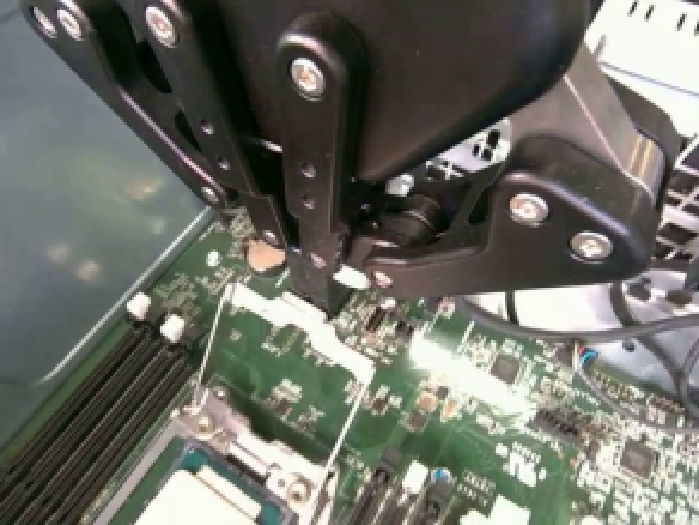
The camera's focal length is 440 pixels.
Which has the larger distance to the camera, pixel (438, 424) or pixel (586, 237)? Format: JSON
{"result": "pixel (438, 424)"}

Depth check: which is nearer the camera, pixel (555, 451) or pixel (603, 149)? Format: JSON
{"result": "pixel (603, 149)"}

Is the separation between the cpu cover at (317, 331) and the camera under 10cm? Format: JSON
{"result": false}

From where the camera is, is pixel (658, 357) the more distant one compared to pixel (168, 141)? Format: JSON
{"result": true}

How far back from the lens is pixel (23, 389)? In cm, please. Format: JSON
{"result_cm": 17.4}

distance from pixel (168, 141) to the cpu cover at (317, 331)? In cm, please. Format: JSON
{"result_cm": 11.5}

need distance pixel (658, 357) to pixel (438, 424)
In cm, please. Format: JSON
{"result_cm": 10.1}

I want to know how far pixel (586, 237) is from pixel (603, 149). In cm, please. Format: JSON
{"result_cm": 1.3}

